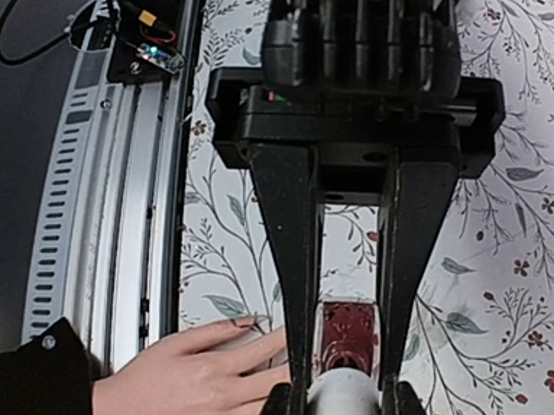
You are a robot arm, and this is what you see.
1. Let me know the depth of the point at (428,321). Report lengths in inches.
14 in
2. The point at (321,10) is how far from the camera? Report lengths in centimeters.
8 cm
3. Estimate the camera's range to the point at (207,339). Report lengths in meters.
0.34 m
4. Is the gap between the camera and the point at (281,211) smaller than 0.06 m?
no
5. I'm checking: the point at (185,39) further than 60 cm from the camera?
no
